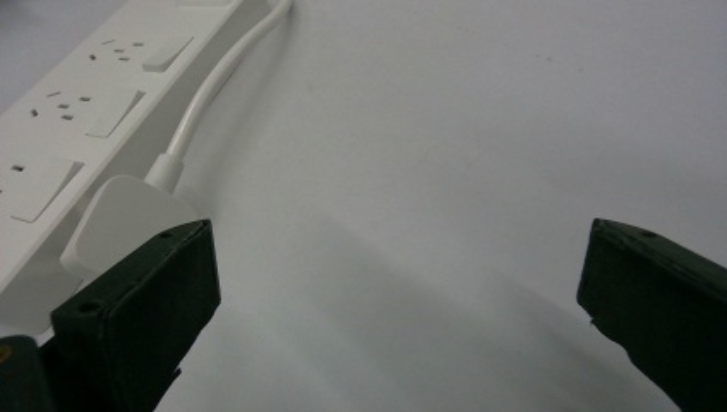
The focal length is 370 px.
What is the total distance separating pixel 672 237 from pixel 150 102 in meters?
0.216

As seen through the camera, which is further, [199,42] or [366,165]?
[199,42]

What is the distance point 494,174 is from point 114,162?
158 millimetres

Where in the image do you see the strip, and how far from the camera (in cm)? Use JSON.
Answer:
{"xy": [78, 110], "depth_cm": 17.7}

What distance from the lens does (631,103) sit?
15.5 cm

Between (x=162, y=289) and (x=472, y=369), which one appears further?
(x=472, y=369)

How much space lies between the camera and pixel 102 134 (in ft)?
0.534

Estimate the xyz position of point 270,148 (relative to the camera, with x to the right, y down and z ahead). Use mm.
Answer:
(-44, -27, 176)

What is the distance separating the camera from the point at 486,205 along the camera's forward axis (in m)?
0.140

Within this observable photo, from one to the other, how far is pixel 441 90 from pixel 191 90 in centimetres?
12.6

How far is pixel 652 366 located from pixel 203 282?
9.3 cm

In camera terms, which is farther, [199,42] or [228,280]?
[199,42]

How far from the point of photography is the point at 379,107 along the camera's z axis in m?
0.179

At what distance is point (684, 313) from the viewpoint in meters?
0.064

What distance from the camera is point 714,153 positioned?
13.6 cm

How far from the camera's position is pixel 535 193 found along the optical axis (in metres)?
0.139

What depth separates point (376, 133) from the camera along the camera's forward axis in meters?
0.170

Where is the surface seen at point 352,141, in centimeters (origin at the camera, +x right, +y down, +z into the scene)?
(-0.5, -2.9, 16.9)
